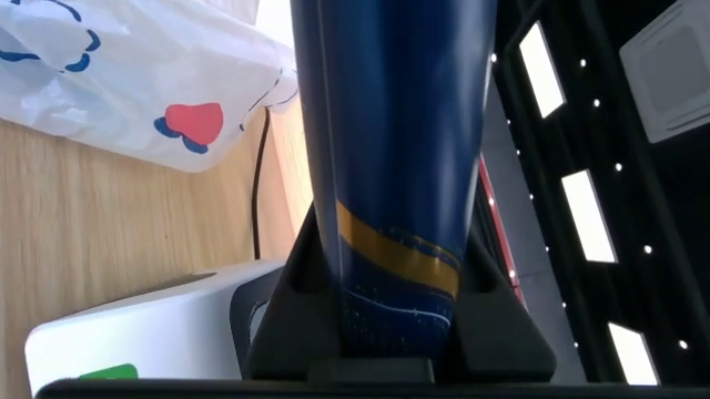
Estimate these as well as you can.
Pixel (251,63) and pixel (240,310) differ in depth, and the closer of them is pixel (240,310).
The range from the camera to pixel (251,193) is 0.36 m.
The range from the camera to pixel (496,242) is 2.13 m.
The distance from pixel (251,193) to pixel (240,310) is 0.25 m.
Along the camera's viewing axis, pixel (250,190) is 0.36 m out.
